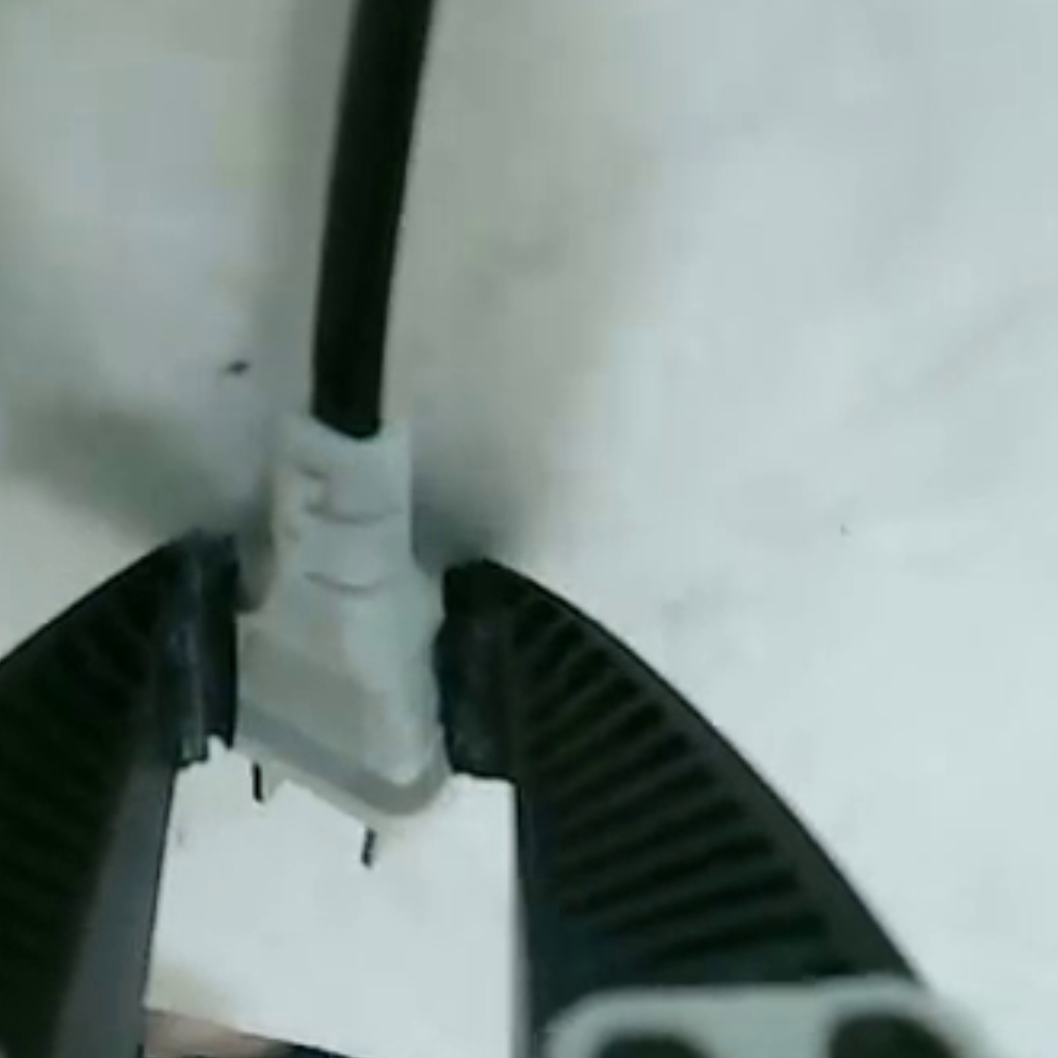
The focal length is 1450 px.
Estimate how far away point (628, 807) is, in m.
0.097
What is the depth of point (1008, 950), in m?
0.163
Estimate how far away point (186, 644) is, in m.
0.116
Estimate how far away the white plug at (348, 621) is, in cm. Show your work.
True size: about 1.7 cm
Edges: (241, 621), (439, 621)
Size in the image = 439 - 241 = 198 px
Depth = focal length * true size / size in the image = 1450 * 1.7 / 198 = 12.4 cm
